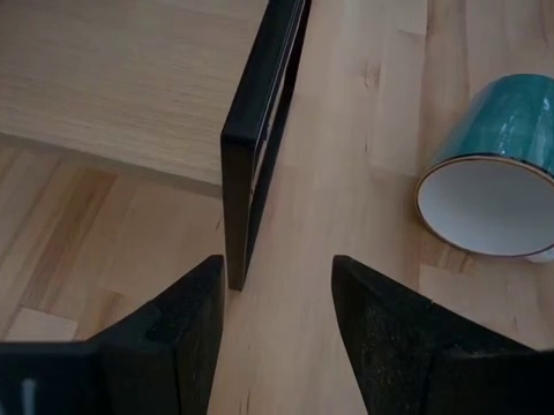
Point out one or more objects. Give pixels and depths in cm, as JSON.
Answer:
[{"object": "tipped teal mug", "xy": [508, 161], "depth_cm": 23.5}]

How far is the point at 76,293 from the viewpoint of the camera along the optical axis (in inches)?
9.91

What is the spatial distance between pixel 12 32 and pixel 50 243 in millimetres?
156

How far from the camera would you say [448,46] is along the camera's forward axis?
0.420 metres

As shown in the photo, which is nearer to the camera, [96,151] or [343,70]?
[96,151]

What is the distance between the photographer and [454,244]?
306 mm

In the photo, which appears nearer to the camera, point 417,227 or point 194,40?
point 194,40

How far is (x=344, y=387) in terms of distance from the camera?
0.825 ft

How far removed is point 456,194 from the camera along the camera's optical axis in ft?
0.913

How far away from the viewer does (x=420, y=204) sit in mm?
298

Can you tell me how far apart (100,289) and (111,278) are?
1.0 centimetres

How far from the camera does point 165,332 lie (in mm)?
61

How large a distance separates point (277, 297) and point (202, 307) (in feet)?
0.675

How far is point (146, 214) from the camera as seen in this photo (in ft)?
0.936

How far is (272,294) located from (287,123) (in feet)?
0.517

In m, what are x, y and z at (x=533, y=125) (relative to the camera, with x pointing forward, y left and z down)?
(0.257, -0.169, -0.054)

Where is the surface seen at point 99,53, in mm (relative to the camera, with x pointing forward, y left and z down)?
(162, 80, -69)

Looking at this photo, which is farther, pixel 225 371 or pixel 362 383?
pixel 225 371
